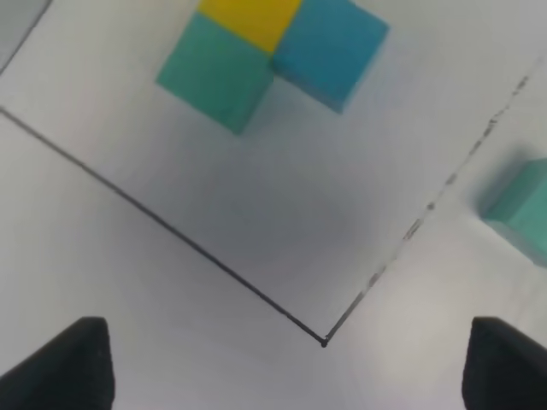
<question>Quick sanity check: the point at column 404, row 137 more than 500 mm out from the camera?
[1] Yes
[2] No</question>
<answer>2</answer>
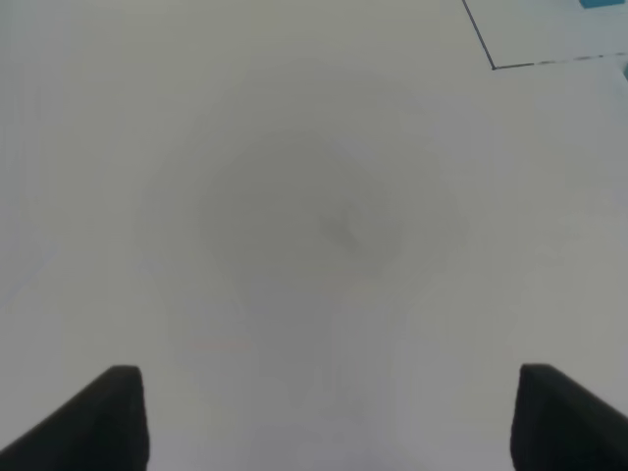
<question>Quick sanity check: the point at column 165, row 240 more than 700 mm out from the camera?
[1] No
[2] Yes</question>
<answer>1</answer>
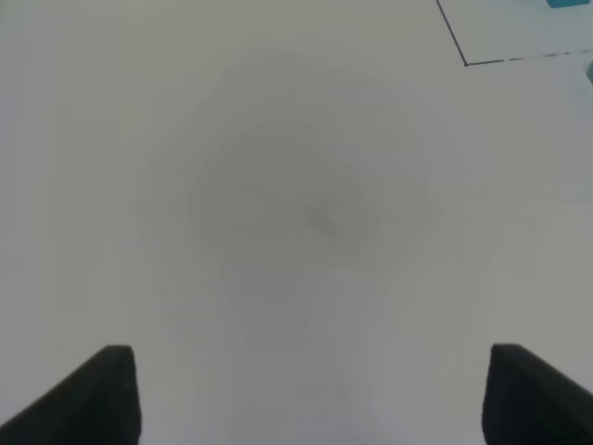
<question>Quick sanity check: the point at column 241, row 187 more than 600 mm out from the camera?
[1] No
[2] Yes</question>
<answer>1</answer>
